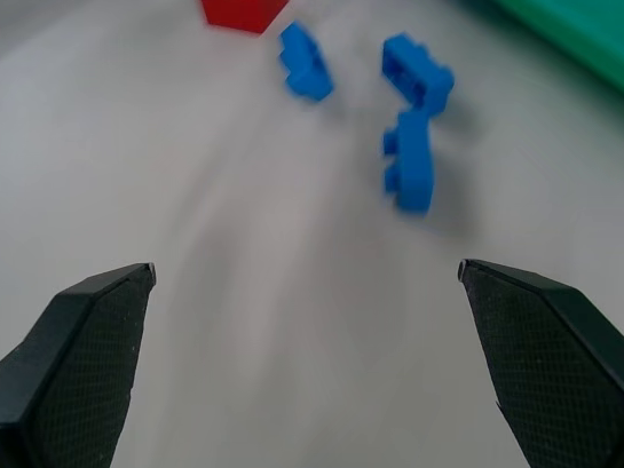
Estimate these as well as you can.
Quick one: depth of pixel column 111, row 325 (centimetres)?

7.5 centimeters.

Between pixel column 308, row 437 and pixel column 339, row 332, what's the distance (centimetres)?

3.0 centimeters.

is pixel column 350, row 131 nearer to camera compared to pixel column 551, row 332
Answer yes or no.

No.

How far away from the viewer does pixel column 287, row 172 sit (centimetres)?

16.5 centimeters.

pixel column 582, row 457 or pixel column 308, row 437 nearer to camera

Pixel column 582, row 457.

